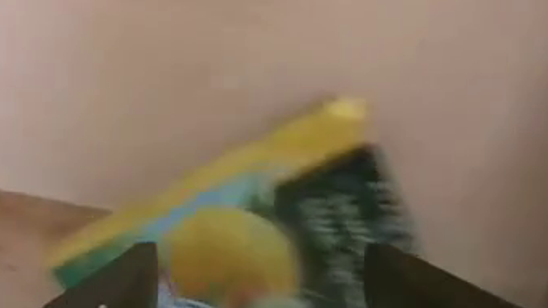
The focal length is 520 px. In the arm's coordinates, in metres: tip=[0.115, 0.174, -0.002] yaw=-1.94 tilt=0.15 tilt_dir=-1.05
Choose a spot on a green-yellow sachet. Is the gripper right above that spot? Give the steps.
Green-yellow sachet: pixel (231, 292)
Going straight down, the gripper lands at: (259, 244)
Offset right in the image ≈ -0.006 m
Offset up in the image ≈ -0.011 m
Image right, in the arm's axes = (cos(yaw), sin(yaw)) = (cos(-1.94), sin(-1.94)) = (-0.361, -0.933)
Image up, in the arm's axes = (-sin(yaw), cos(yaw)) = (0.933, -0.361)
Move = offset right × image right + offset up × image up = -0.006 × (-0.361, -0.933) + (-0.011) × (0.933, -0.361) = (-0.008, 0.010) m
Goal = tip + move = (0.115, 0.174) + (-0.008, 0.010) = (0.107, 0.184) m
Distance to move = √((-0.008)² + 0.010²) = 0.013 m
Lined up (within 0.02 m)? 0.013 < 0.02, so yes
